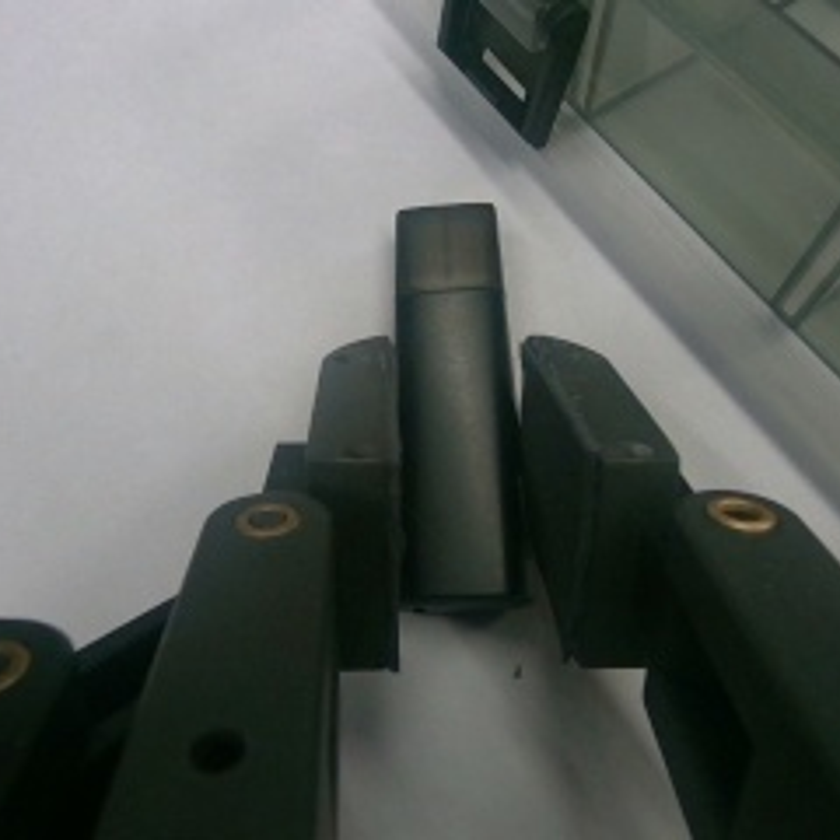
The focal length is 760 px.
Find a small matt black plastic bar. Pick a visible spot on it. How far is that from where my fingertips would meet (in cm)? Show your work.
Where the fingertips would meet: pixel (464, 464), depth: about 11.2 cm
Small matt black plastic bar: pixel (456, 404), depth: about 9.5 cm
Forward = object depth - fingertip depth = 9.5 - 11.2 = -1.7 cm
Right of the fingertips: about -0.2 cm
Down from the fingertips: about -0.8 cm
Distance = sqrt(forward^2 + right^2 + down^2) = sqrt((-1.7)^2 + (-0.2)^2 + (-0.8)^2) = 1.9 cm
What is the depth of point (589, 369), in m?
0.089
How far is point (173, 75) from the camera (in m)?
0.140
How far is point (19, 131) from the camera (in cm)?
13.7
